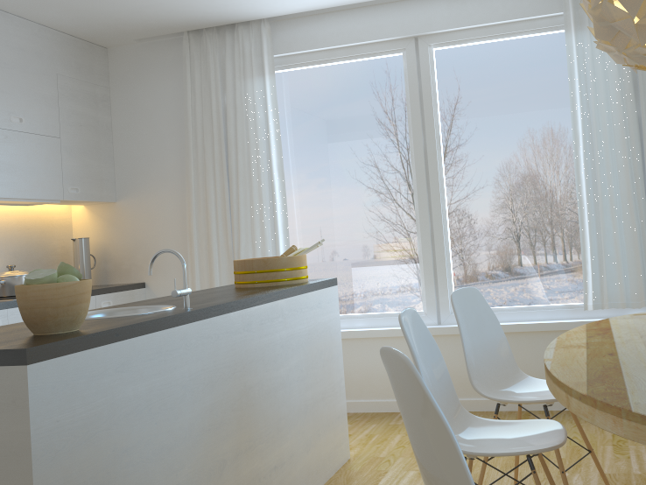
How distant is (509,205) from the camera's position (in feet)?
16.2

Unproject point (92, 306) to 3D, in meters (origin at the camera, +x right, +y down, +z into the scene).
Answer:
(-1.49, 0.41, 5.11)

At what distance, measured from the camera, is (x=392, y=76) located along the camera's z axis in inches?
204

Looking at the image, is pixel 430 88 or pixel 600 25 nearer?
pixel 600 25

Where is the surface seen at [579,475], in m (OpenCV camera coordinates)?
(1.17, 1.06, 3.54)

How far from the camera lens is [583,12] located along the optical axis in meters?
4.64

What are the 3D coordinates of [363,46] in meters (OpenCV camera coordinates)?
(0.28, -1.33, 5.20)

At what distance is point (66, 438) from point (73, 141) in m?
3.69

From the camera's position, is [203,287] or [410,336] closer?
[410,336]

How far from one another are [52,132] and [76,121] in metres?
0.29

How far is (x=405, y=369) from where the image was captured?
5.43 ft

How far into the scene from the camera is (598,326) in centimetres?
307

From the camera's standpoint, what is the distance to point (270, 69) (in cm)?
533

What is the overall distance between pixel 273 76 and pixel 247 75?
181 millimetres

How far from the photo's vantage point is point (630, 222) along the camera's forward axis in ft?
14.8

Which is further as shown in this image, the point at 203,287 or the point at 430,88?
the point at 203,287

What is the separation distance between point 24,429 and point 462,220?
3.59 meters

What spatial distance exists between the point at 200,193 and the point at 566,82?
2585 mm

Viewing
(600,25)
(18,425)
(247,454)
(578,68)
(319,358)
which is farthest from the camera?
(578,68)

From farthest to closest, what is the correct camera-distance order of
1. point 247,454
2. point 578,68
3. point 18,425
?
point 578,68 → point 247,454 → point 18,425

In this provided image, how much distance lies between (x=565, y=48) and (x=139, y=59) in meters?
3.03

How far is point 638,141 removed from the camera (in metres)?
4.50

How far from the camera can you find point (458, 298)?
131 inches
